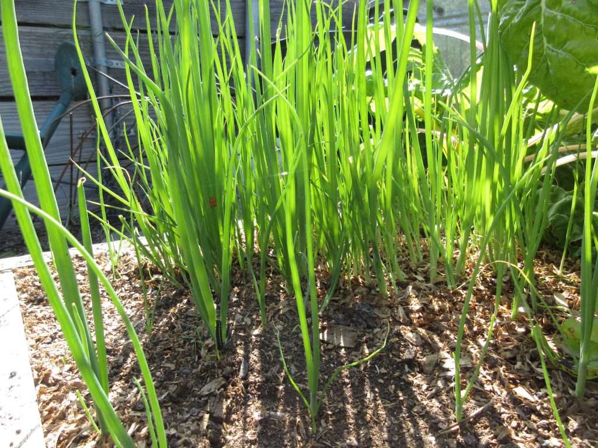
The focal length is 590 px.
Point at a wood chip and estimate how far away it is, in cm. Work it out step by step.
Pixel: (339, 336)
Edge pixels: (320, 333), (354, 338)
Span in pixels = sqrt((354 - 320)^2 + (338 - 333)^2) = 34 px
True span ≈ 3.0 cm
Distance from the camera = focal length * true span / span in pixels = 590 * 3.0 / 34 = 52.1 cm
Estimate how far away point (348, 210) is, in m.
0.520
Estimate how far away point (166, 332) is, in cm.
52.7
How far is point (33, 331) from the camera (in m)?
0.536
